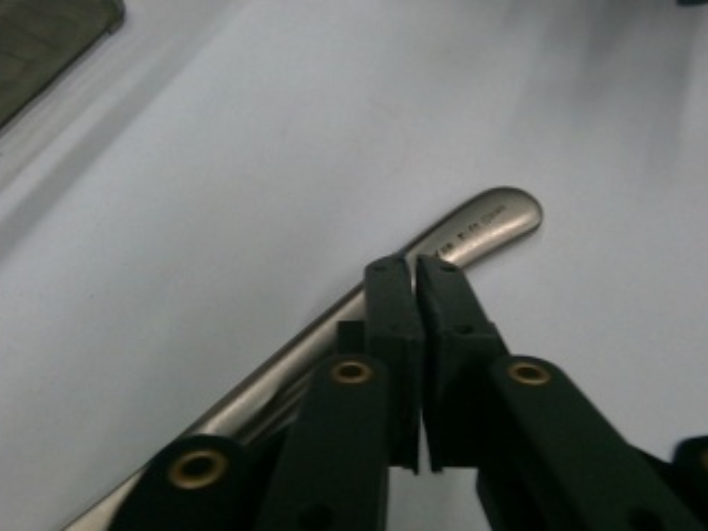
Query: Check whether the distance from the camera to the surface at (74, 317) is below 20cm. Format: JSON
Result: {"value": true}
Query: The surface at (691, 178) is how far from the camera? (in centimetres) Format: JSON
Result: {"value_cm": 15}
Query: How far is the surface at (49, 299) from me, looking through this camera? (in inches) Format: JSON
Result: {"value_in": 5}
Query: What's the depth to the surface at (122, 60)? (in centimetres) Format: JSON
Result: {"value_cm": 16}
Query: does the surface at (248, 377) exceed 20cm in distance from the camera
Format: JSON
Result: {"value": false}
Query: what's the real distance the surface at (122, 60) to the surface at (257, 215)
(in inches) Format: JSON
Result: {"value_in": 3}
